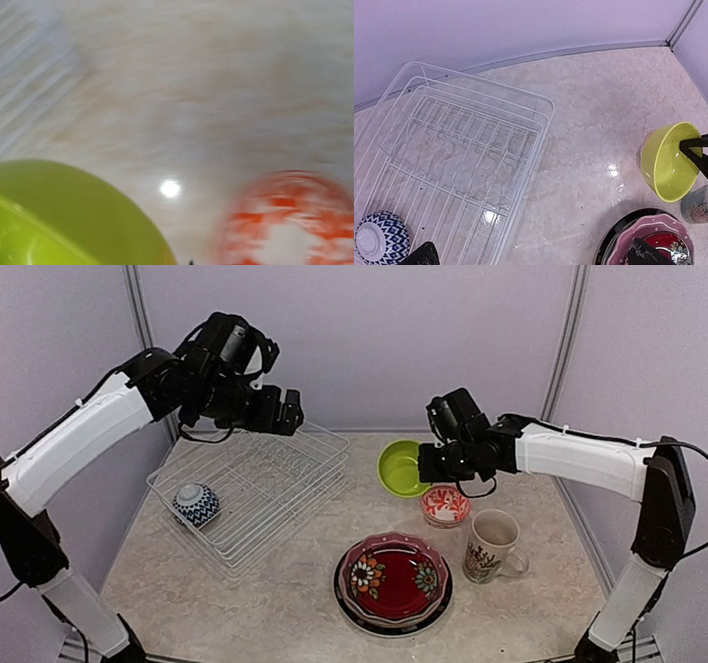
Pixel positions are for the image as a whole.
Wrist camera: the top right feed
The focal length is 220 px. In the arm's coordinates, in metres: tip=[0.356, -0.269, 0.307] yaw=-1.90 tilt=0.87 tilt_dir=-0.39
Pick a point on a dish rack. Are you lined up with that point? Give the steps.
Dish rack: pixel (466, 156)
Spot straight below the gripper: (519, 241)
Gap right in the image ≈ -0.106 m
Gap up in the image ≈ 0.162 m
Image right, in the arm's axes = (cos(yaw), sin(yaw)) = (cos(-1.90), sin(-1.90)) = (-0.323, -0.946)
Image up, in the arm's axes = (-sin(yaw), cos(yaw)) = (0.946, -0.323)
Move = gap right × image right + gap up × image up = -0.106 × (-0.323, -0.946) + 0.162 × (0.946, -0.323) = (0.187, 0.048) m
Target = tip + move = (0.356, -0.269) + (0.187, 0.048) = (0.543, -0.221) m
Length of the move = √(0.187² + 0.048²) = 0.193 m
Lined up (within 0.02 m)? 0.193 ≥ 0.02, so no
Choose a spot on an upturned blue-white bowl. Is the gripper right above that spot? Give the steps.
Upturned blue-white bowl: pixel (383, 239)
Spot straight below the gripper: (519, 241)
Gap right in the image ≈ -0.229 m
Gap up in the image ≈ -0.015 m
Image right, in the arm's axes = (cos(yaw), sin(yaw)) = (cos(-1.90), sin(-1.90)) = (-0.323, -0.946)
Image up, in the arm's axes = (-sin(yaw), cos(yaw)) = (0.946, -0.323)
Move = gap right × image right + gap up × image up = -0.229 × (-0.323, -0.946) + (-0.015) × (0.946, -0.323) = (0.060, 0.221) m
Target = tip + move = (0.356, -0.269) + (0.060, 0.221) = (0.416, -0.048) m
Length of the move = √(0.060² + 0.221²) = 0.229 m
Lined up (within 0.02 m)? 0.229 ≥ 0.02, so no
